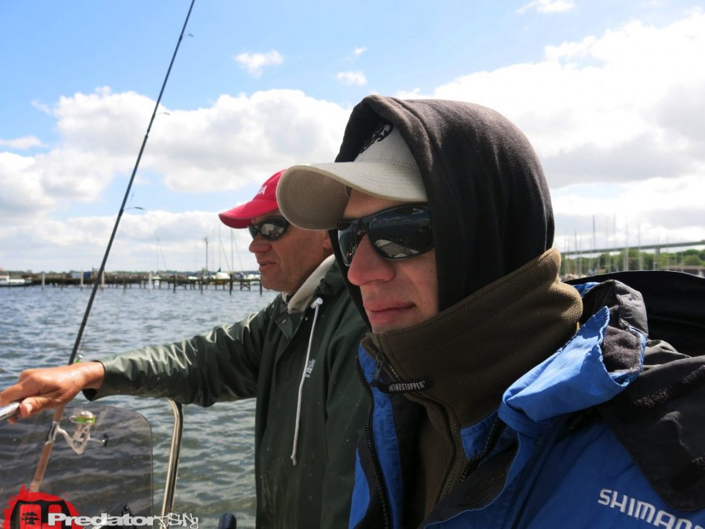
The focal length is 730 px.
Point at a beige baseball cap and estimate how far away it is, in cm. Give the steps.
Pixel: (360, 174)
Endpoints: (279, 207), (414, 160)
Size in the image = sqrt((414 - 279)^2 + (207 - 160)^2) = 143 px
True size ≈ 17.5 cm
Depth = focal length * true size / size in the image = 730 * 17.5 / 143 = 89.3 cm
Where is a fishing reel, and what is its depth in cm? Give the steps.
Pixel: (79, 432)
Endpoints: (49, 432), (106, 435)
Size in the image = sqrt((106 - 49)^2 + (435 - 432)^2) = 57 px
True size ≈ 10.7 cm
Depth = focal length * true size / size in the image = 730 * 10.7 / 57 = 137.0 cm
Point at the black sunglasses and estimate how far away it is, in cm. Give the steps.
Pixel: (389, 233)
Endpoints: (338, 239), (430, 228)
Size in the image = sqrt((430 - 338)^2 + (239 - 228)^2) = 93 px
True size ≈ 11.1 cm
Depth = focal length * true size / size in the image = 730 * 11.1 / 93 = 87.1 cm
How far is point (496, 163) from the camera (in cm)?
82.2
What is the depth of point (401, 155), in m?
0.87
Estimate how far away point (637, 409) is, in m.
0.67
